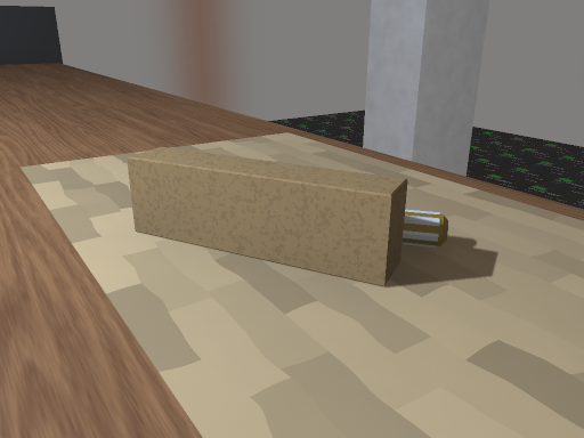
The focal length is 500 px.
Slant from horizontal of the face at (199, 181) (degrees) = 90
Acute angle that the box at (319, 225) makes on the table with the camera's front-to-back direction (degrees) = 64
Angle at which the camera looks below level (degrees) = 21
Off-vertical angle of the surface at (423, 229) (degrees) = 23
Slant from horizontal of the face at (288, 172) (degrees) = 0
